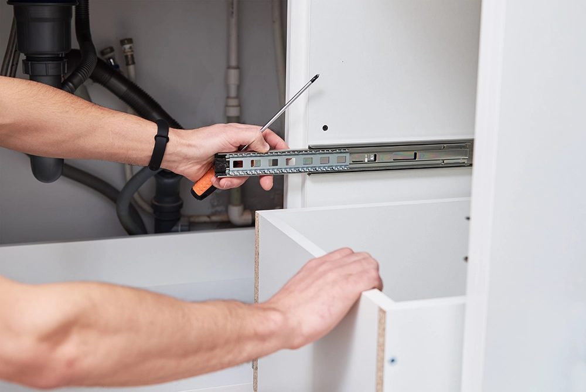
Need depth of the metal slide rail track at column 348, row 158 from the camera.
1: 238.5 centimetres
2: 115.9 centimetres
2: 115.9 centimetres
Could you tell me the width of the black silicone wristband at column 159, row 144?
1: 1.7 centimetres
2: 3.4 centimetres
1: 1.7 centimetres
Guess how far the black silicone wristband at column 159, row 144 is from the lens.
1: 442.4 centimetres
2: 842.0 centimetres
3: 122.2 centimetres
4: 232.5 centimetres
3: 122.2 centimetres
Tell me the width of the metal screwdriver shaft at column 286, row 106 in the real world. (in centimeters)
0.6 centimetres.
